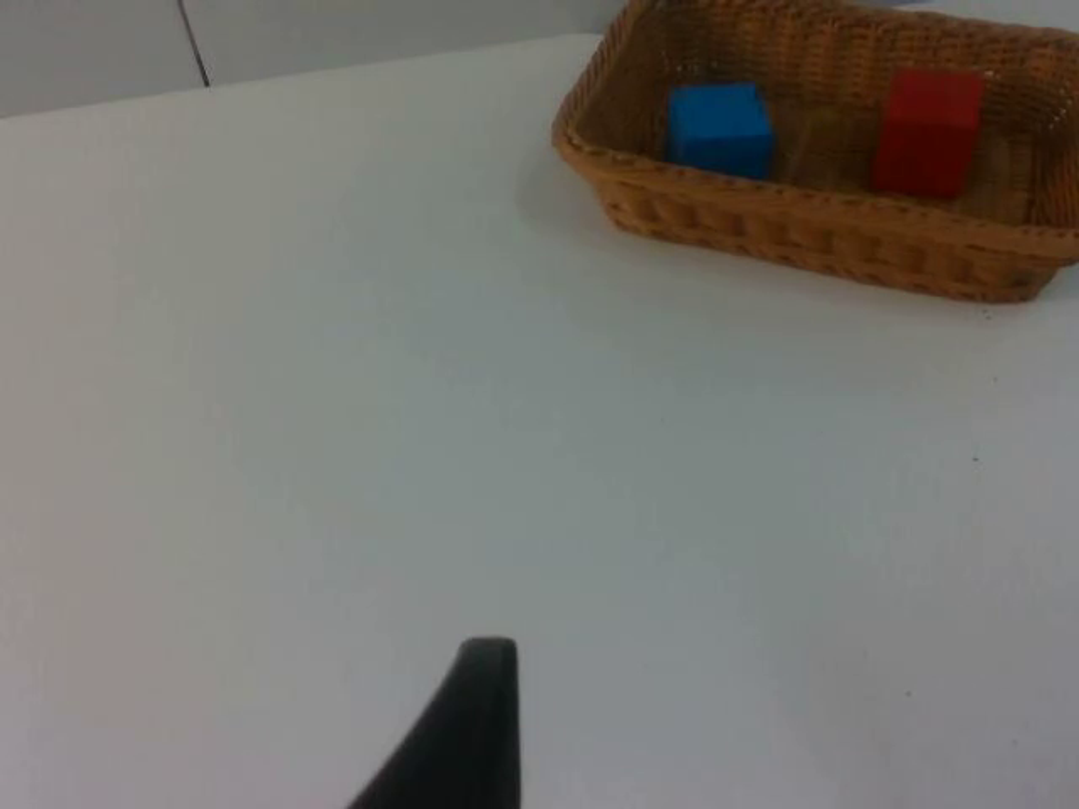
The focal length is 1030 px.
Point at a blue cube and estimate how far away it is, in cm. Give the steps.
Location: (717, 122)
Opposite edges: (668, 131), (771, 131)
Apparent size = 771 - 668 = 103 px
Physical size ~ 5.5 cm
Depth = focal length * physical size / apparent size = 1030 * 5.5 / 103 = 55.0 cm
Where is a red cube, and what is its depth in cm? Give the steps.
Location: (931, 122)
Opposite edges: (918, 194), (939, 71)
Apparent size = sqrt((939 - 918)**2 + (194 - 71)**2) = 125 px
Physical size ~ 6.7 cm
Depth = focal length * physical size / apparent size = 1030 * 6.7 / 125 = 55.2 cm
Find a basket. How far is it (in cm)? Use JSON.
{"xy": [821, 59], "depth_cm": 64.3}
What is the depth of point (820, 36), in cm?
63.7
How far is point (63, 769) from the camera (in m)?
0.409
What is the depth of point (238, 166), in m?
0.662
